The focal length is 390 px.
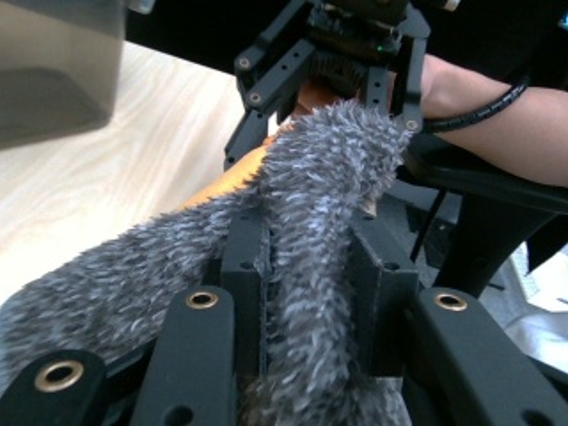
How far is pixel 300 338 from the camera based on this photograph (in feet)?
0.268

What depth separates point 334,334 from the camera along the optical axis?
0.083 m

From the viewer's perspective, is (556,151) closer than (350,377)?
No

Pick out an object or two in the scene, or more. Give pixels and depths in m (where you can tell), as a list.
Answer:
- orange toy [235, 178]
- fuzzy grey cloth [327, 167]: 0.117 m

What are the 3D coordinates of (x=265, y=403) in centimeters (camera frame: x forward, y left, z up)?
(8.0, 0.4, -4.0)

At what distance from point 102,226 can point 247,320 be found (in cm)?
21.7

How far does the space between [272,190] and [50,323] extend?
0.232 feet

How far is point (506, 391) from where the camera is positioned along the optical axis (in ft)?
0.171

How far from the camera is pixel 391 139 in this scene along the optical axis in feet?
0.466

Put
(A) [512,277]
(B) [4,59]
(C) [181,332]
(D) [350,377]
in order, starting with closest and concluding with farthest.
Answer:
1. (C) [181,332]
2. (D) [350,377]
3. (B) [4,59]
4. (A) [512,277]

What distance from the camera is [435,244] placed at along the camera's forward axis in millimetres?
1472

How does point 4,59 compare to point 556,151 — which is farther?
point 556,151

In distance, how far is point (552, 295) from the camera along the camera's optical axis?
1.383 meters

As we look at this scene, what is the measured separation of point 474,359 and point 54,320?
10.1cm

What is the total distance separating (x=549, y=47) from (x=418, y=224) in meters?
0.708

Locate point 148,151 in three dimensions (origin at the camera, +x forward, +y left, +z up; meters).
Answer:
(0.336, 0.120, 0.054)

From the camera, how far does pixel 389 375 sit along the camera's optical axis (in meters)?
0.082

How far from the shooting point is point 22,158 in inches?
11.18
